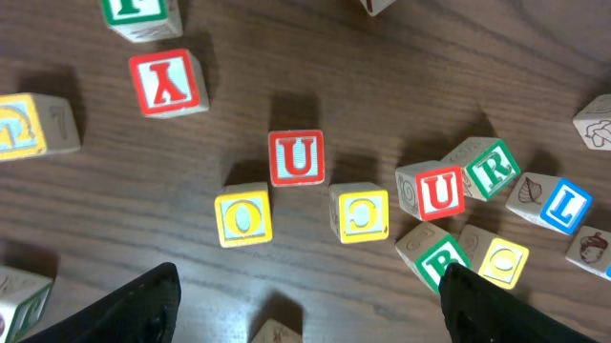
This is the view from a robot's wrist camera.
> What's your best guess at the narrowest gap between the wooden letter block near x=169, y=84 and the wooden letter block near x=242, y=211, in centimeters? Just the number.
4.5
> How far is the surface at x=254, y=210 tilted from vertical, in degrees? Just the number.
89
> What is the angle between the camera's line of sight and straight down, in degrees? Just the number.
10
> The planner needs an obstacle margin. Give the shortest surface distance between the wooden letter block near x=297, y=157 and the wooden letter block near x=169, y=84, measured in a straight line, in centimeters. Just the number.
3.7
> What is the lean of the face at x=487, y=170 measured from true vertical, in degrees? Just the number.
89
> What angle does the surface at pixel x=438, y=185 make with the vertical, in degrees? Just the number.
88
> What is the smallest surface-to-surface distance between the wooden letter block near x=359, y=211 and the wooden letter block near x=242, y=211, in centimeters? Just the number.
3.8
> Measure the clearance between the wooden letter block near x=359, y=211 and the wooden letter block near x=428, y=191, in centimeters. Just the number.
1.7
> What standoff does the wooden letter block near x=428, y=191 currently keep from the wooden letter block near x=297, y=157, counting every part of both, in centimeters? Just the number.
5.5
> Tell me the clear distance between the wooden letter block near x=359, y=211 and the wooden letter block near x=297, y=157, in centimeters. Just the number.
1.2
